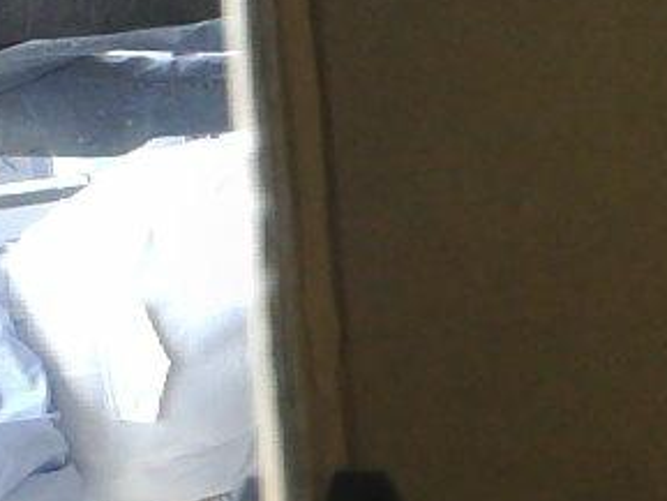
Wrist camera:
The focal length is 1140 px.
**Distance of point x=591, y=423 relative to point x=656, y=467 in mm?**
about 11 millimeters

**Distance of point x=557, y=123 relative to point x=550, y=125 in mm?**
about 1 millimeter

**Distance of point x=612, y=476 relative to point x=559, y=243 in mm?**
about 33 millimeters

